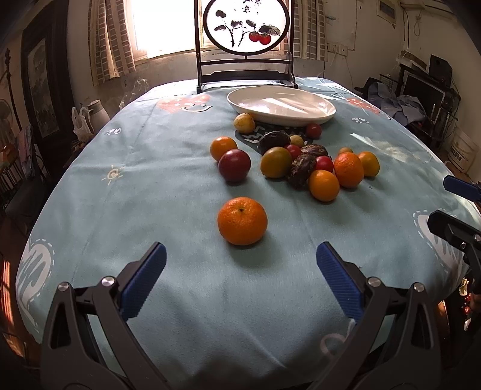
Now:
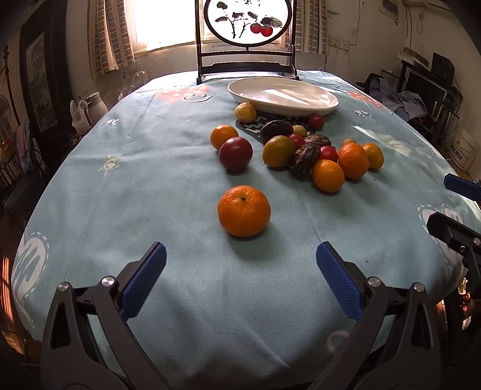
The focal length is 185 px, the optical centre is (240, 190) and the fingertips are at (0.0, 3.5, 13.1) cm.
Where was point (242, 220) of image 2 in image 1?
[240, 230]
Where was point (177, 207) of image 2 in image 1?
[179, 217]
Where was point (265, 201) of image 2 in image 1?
[262, 212]
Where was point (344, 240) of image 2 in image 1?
[338, 248]
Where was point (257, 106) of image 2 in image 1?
[255, 116]
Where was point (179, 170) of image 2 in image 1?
[181, 181]
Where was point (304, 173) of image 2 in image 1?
[300, 184]
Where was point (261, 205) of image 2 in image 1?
[258, 215]
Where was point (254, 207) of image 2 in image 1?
[252, 218]
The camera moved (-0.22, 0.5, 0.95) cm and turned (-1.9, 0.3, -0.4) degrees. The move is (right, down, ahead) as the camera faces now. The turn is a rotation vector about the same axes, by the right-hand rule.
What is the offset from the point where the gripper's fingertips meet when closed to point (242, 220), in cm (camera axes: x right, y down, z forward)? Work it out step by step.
In image 1: (240, 230)
Lens distortion: small
With the camera's turn undone = (240, 230) rotated by (1.9, -0.3, 0.4) degrees = (239, 224)
Disparity in y = 224 − 220 = 4 px, too small to triangulate
Estimated depth ≈ 14.1 cm
Right of the camera = (x − centre x) × depth ÷ focal length = (242 − 240) × 14.1 ÷ 185 = 0.2 cm
Down from the camera = (y − centre y) × depth ÷ focal length = (220 − 190) × 14.1 ÷ 185 = 2.3 cm
From the fingertips = (right, down, depth) − fingertips = (0.2, 2.3, 14.1) − (0.0, 3.5, 13.1) = (0.2, -1.2, 1.0) cm
Between the fingers? maybe
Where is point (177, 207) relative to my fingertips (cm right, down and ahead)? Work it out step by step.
In image 1: (179, 217)
Lens distortion: small
With the camera's turn undone = (179, 217) rotated by (1.9, -0.3, 0.4) degrees = (178, 210)
Disparity in y = 210 − 207 = 3 px, too small to triangulate
Estimated depth ≈ 18.0 cm
Right of the camera ≈ -6.5 cm
Down from the camera ≈ 1.8 cm
From the fingertips = (right, down, depth) − fingertips = (-6.5, 1.8, 18.0) − (0.0, 3.5, 13.1) = (-6.5, -1.7, 4.9) cm
Between the fingers? no
